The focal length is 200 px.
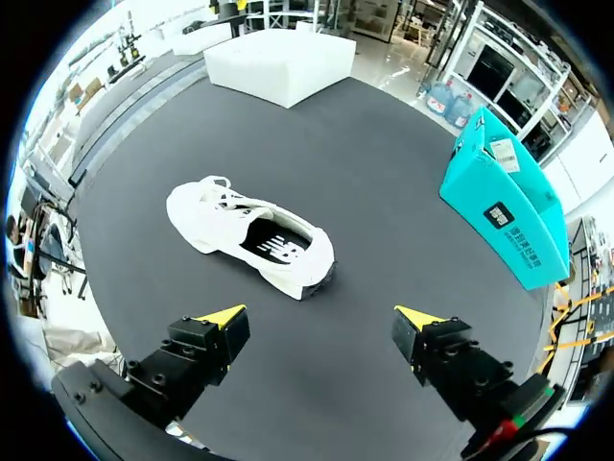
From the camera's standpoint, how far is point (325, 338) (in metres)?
0.264

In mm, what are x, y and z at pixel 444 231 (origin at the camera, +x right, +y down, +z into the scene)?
(242, -9, 344)

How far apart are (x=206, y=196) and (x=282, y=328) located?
0.697 feet

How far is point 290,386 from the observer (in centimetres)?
23.2

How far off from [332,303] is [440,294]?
0.195 metres

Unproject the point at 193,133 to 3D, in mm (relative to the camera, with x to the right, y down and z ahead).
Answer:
(-318, -254, 379)

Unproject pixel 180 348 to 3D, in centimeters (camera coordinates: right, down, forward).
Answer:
(-6.1, 4.9, 6.2)

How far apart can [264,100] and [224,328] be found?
0.547 meters

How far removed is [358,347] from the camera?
263 millimetres

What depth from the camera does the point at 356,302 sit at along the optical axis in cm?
28.6

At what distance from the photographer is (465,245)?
340 millimetres

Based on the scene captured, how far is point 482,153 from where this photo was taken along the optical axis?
232 mm

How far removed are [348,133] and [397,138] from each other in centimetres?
12.3

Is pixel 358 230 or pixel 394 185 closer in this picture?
pixel 358 230

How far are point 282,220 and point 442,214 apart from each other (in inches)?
12.54

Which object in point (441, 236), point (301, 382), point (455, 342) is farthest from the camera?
point (441, 236)

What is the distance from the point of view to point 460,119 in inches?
65.22

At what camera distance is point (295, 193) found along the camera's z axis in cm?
33.9

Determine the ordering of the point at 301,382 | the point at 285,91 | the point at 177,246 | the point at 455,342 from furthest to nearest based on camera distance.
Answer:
the point at 285,91
the point at 177,246
the point at 301,382
the point at 455,342

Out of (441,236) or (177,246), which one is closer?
(177,246)

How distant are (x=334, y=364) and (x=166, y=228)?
0.371 m

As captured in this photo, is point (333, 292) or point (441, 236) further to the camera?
point (441, 236)

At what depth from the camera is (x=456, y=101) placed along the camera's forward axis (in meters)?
1.517
